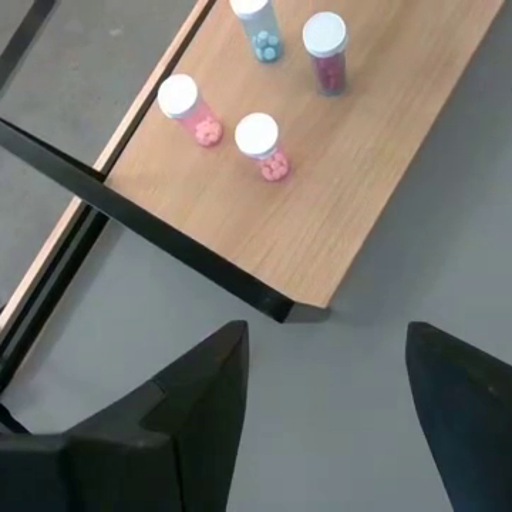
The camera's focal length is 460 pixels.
(1) Is advancing the gripper 50 cm enough to take its fingertips past the white cap at pixel (326, 37)?
a: No
b: Yes
Solution: b
(2) Toward the white cap at pixel (326, 37): must the small pink bottle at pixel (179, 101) shift left or right in the frame?
a: left
b: right
Solution: b
